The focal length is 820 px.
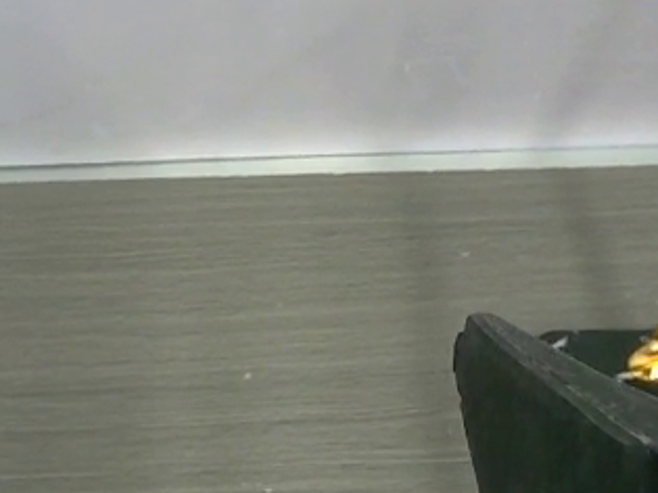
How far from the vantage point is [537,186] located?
61.5 centimetres

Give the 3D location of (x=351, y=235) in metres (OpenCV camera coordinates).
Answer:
(0.015, -0.008, 0.580)

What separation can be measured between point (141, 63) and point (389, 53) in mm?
164

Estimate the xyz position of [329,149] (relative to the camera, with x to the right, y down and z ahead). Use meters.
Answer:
(-0.001, -0.073, 0.620)

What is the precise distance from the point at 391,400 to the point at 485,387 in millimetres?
391

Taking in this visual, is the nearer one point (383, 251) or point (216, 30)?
point (216, 30)

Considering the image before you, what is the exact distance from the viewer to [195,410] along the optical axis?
1.658 ft

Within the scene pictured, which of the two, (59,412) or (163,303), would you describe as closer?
(59,412)

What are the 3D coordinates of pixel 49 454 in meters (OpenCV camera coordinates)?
(-0.169, 0.126, 0.482)

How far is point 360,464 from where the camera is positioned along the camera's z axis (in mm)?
497

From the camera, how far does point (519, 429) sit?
0.399 ft

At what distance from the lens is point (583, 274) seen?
579mm

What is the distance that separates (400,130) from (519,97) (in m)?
0.086

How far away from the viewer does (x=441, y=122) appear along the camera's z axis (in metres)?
0.611

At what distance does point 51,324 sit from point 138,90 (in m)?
0.169

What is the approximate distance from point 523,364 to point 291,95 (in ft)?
1.537

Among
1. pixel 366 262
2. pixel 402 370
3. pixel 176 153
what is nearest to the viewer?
pixel 402 370

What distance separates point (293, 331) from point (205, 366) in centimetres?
6.2

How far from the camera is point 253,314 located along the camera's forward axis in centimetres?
54.2

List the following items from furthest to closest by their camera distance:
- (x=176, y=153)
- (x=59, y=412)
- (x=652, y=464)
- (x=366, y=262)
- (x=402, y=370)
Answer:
1. (x=176, y=153)
2. (x=366, y=262)
3. (x=402, y=370)
4. (x=59, y=412)
5. (x=652, y=464)

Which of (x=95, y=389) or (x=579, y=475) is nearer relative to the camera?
(x=579, y=475)

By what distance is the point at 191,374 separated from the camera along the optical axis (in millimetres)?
517

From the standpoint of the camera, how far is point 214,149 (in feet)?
2.003
